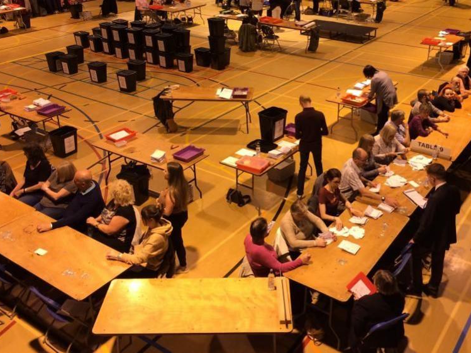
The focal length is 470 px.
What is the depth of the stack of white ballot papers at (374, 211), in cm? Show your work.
Opposite edges: (365, 208), (381, 216)
Actual size ≈ 21.1 cm
Size in pixels = √((381 − 365)² + (216 − 208)²) = 18 px
Depth = focal length × actual size ÷ size in pixels = 470 × 21.1 ÷ 18 = 550.9 cm
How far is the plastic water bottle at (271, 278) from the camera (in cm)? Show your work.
Opposite edges: (271, 269), (272, 290)
Actual size ≈ 19.8 cm
Size in pixels = √((272 − 271)² + (290 − 269)²) = 21 px
Depth = focal length × actual size ÷ size in pixels = 470 × 19.8 ÷ 21 = 443.1 cm
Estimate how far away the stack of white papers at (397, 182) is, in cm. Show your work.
Opposite edges: (384, 181), (407, 181)
Actual size ≈ 30.4 cm
Size in pixels = 407 − 384 = 23 px
Depth = focal length × actual size ÷ size in pixels = 470 × 30.4 ÷ 23 = 621.2 cm
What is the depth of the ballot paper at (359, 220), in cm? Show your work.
Opposite edges: (349, 220), (367, 221)
Actual size ≈ 21.8 cm
Size in pixels = √((367 − 349)² + (221 − 220)²) = 18 px
Depth = focal length × actual size ÷ size in pixels = 470 × 21.8 ÷ 18 = 569.2 cm
